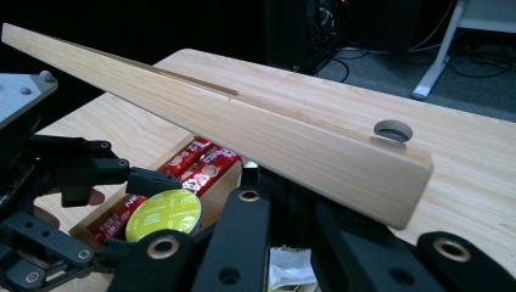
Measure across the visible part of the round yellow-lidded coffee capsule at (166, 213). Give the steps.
Actual size ≈ 5.3 cm
Edge pixels: (129, 219), (200, 208)
Size in pixels = √((200 - 129)² + (219 - 208)²) = 72 px
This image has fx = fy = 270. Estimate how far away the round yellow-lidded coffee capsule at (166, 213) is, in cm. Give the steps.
Depth = focal length × actual size / size in pixels = 270 × 5.3 / 72 = 19.9 cm
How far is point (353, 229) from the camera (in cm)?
6.2
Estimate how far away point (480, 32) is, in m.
1.663
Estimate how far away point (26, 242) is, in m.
0.144
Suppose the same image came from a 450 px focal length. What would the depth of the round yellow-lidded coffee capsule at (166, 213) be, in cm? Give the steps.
Depth = focal length × actual size / size in pixels = 450 × 5.3 / 72 = 33.1 cm
